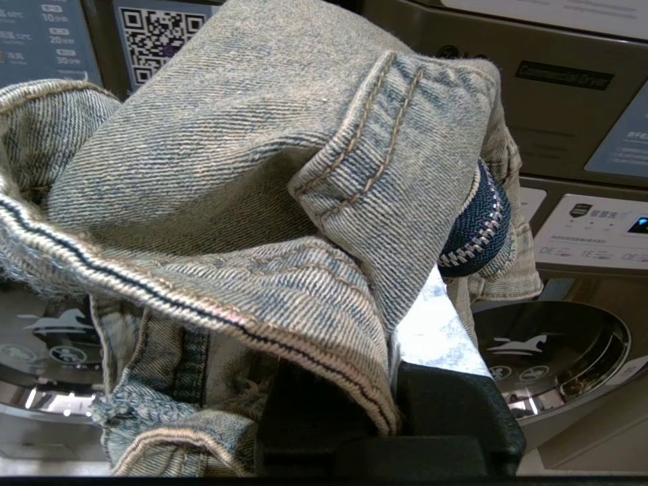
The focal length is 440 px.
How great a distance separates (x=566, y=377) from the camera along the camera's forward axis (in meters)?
0.82

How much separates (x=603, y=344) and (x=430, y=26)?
25.72 inches

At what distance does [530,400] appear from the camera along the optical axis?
0.88 metres

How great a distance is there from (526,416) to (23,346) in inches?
36.03

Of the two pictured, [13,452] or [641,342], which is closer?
[641,342]

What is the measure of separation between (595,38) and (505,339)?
490 mm

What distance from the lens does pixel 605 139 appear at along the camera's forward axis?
1.276 ft

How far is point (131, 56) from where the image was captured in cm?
34.3

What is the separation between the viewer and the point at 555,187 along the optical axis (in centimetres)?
43.4

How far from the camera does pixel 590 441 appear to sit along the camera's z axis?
1.07 metres

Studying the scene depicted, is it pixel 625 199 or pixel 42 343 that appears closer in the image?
pixel 625 199

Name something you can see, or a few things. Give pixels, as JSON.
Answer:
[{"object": "clothes", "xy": [217, 168]}]

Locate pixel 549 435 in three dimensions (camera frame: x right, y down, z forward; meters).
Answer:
(0.542, 0.463, 1.059)

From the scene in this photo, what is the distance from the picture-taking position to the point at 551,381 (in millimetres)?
824

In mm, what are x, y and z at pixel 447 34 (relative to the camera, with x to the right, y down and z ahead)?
(92, -154, 327)

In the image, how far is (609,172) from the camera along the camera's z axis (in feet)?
1.37

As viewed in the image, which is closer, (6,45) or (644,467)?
(6,45)

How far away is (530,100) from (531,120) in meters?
0.02
